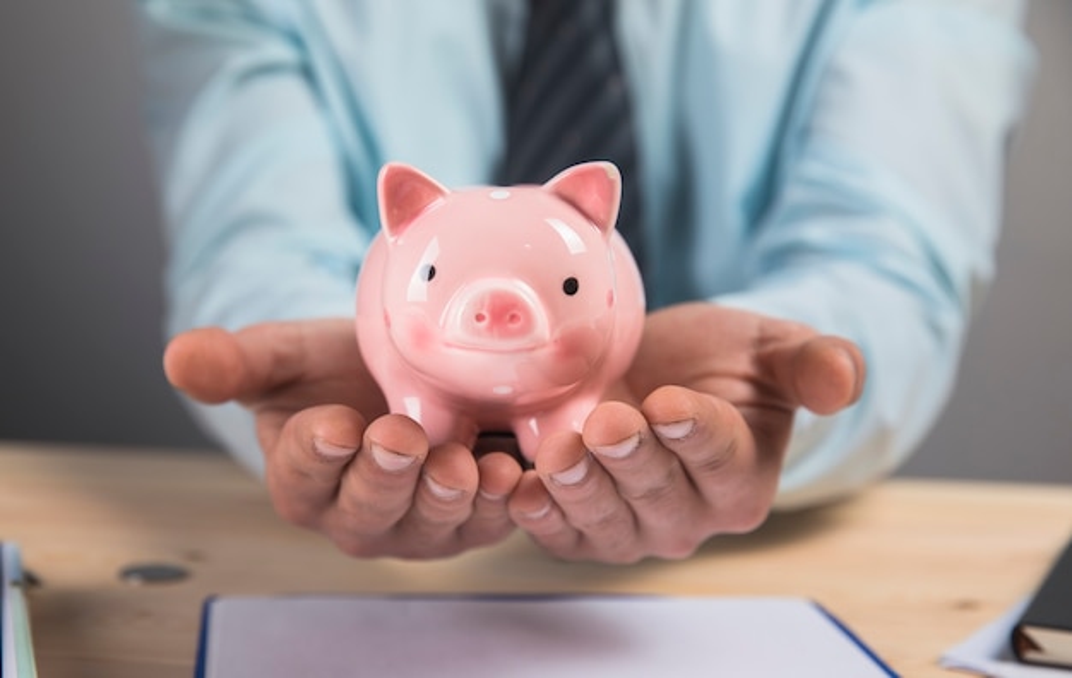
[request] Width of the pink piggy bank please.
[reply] 9.5 centimetres.
